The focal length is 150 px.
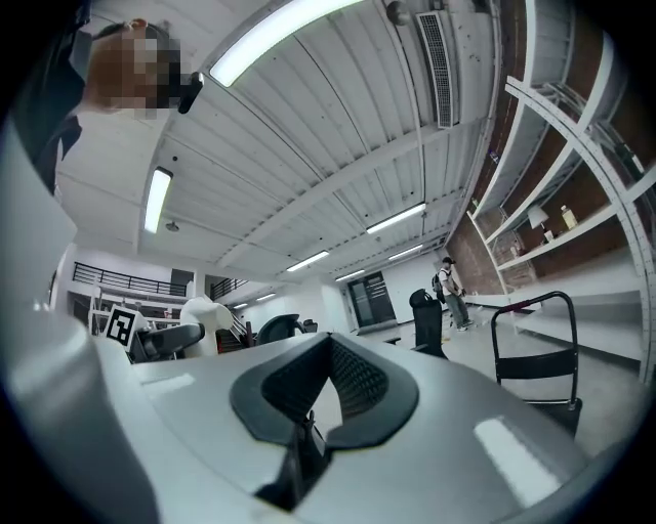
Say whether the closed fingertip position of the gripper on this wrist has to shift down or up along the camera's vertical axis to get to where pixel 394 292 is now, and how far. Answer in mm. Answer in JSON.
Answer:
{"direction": "down", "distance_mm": 1132}

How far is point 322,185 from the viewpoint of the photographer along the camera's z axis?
199.1 cm

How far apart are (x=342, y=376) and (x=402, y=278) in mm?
5258

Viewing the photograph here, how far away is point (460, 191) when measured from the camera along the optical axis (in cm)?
267.7

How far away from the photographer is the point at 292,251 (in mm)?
3622

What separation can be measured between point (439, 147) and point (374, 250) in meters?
3.388

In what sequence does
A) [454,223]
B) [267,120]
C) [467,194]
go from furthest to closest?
[454,223], [467,194], [267,120]

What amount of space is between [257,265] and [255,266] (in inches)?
3.44

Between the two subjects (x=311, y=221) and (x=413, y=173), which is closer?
(x=413, y=173)

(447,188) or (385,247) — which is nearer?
(447,188)

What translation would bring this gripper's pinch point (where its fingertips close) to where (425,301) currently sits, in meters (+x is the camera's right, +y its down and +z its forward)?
(0.810, 0.344, 1.086)

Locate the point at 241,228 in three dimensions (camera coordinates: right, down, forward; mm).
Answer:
(-1598, -471, 2432)

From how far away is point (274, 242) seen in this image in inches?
121.05

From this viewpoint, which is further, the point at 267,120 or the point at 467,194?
the point at 467,194

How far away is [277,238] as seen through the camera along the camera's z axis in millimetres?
3000

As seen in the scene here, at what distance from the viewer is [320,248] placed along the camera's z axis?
3.853 meters

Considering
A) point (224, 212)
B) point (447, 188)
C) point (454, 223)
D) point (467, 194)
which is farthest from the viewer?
point (454, 223)

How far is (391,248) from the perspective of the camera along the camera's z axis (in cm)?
492.7

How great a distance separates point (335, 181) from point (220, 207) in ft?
5.473

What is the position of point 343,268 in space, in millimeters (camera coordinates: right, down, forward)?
(364, 440, 5219)

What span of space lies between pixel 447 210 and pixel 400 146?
2989 mm

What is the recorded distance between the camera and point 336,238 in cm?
362.7

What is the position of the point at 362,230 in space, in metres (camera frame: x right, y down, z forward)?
(0.685, -0.590, 3.565)

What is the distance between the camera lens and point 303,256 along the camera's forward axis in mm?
4026

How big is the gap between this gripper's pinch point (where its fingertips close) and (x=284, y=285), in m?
5.221

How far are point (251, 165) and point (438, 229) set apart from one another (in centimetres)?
521.9

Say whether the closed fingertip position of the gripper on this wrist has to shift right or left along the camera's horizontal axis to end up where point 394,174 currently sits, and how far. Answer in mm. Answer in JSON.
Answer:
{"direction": "right", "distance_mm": 948}
